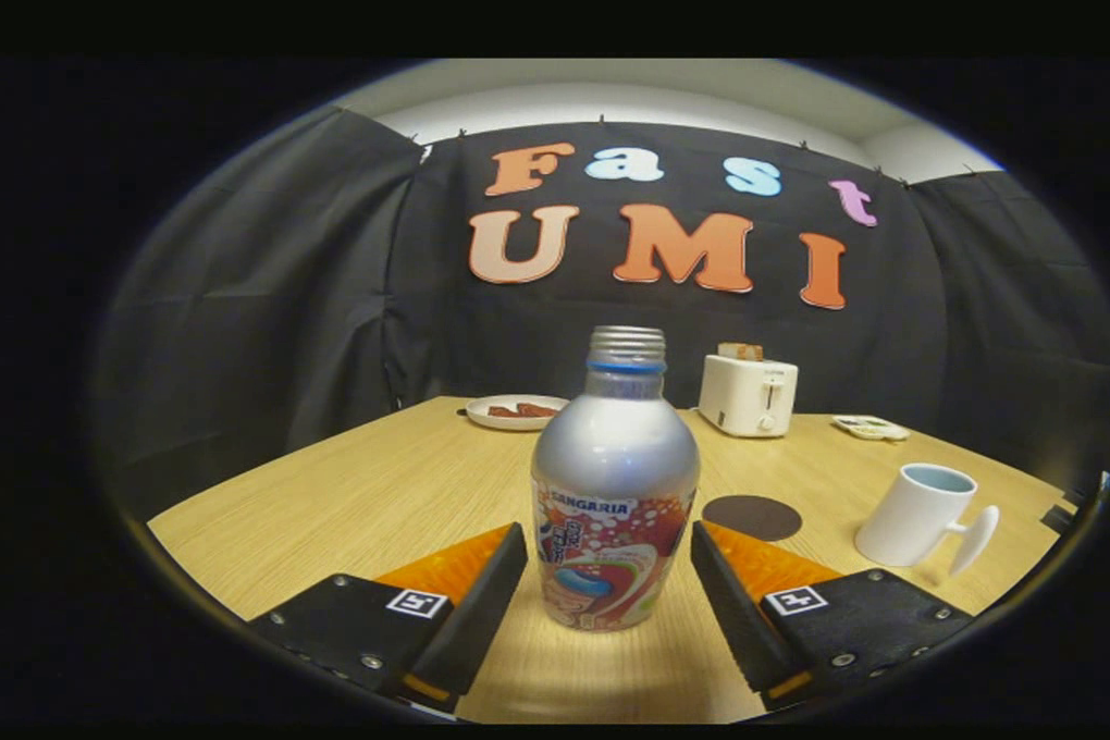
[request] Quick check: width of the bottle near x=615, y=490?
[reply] I'd put it at 6.2 centimeters.
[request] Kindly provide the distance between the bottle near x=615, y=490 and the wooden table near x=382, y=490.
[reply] About 27.7 centimeters, straight-line.
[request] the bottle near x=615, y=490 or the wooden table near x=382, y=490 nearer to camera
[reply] The bottle is the nearer one.
